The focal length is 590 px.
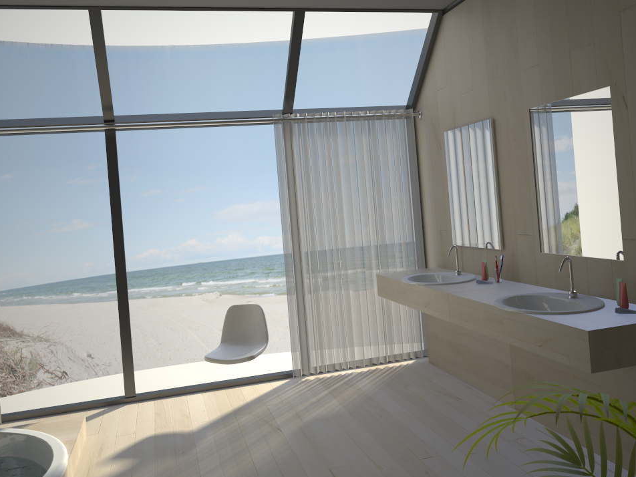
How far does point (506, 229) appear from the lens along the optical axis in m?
3.89

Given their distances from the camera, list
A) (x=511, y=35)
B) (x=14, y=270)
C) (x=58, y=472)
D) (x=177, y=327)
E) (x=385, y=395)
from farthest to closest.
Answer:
(x=177, y=327), (x=14, y=270), (x=385, y=395), (x=511, y=35), (x=58, y=472)

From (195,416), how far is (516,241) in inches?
95.6

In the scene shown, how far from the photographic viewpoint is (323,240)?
472 cm

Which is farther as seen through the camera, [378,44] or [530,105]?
[378,44]

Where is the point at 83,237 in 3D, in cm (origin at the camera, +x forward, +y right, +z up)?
(1385, -551, 3)

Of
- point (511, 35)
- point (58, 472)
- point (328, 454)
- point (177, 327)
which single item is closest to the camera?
point (58, 472)

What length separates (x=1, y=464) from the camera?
3.49 m

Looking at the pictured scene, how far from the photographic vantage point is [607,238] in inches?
119

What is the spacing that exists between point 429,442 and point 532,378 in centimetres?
74

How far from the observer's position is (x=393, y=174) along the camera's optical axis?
4.88m

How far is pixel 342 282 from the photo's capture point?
15.9 ft

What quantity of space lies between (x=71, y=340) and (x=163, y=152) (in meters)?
4.88

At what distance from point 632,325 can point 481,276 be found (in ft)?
5.50

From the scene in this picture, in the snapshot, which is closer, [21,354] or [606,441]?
[606,441]

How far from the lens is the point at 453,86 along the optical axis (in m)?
4.35

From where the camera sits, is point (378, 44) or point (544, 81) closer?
point (544, 81)

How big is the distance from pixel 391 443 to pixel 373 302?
1.58 meters

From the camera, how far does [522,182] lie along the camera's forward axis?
366cm

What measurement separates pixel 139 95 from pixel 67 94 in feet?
5.34

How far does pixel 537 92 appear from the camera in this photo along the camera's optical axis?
342 cm

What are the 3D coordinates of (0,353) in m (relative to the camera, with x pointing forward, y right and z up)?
(13.02, -6.93, -2.49)

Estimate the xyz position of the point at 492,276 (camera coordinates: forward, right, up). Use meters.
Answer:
(4.12, 1.20, -0.26)
